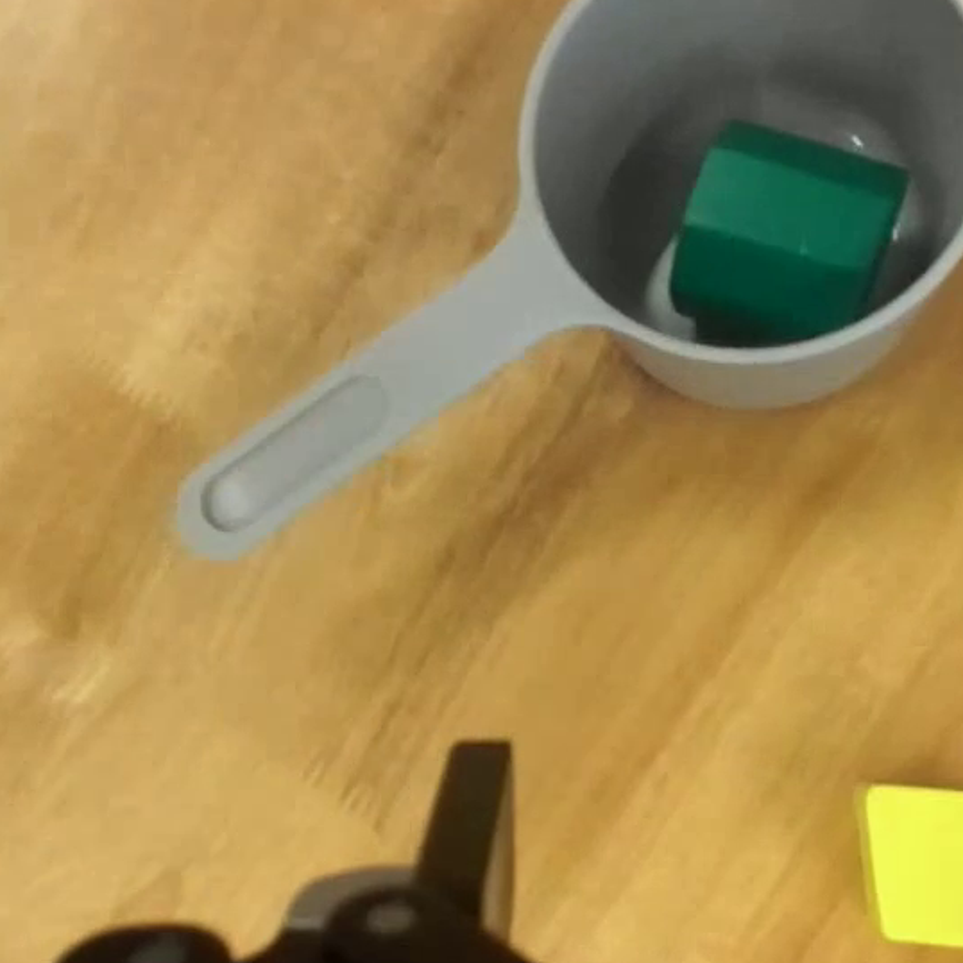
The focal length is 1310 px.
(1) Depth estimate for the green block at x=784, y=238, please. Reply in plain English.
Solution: Close to 9.8 in.
